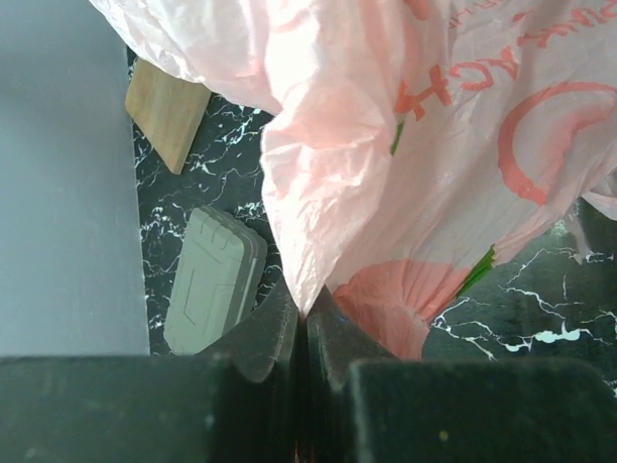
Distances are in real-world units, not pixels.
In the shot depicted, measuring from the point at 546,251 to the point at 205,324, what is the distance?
1.234 feet

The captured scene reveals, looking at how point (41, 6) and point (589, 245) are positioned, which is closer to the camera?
point (589, 245)

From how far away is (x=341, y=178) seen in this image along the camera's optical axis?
0.11 meters

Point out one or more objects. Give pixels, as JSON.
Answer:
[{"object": "bag", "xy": [456, 135]}]

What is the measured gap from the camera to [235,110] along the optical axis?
0.56 m

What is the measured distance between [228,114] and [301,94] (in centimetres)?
48.6

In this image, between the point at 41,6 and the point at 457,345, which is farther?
the point at 41,6

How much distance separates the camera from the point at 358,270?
0.410 feet

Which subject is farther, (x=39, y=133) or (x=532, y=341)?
(x=39, y=133)

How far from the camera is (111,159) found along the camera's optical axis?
2.406 ft

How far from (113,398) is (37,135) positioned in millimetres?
756

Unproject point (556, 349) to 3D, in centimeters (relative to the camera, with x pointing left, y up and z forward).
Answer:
(-17.4, -8.3, 30.3)

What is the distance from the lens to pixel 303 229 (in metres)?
0.11

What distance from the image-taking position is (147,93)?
0.70m

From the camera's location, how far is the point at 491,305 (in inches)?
13.13

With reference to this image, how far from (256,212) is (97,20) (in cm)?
51.6

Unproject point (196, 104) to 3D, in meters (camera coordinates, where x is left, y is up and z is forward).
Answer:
(0.155, 0.175, 0.600)

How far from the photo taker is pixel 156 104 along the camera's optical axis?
0.68 meters
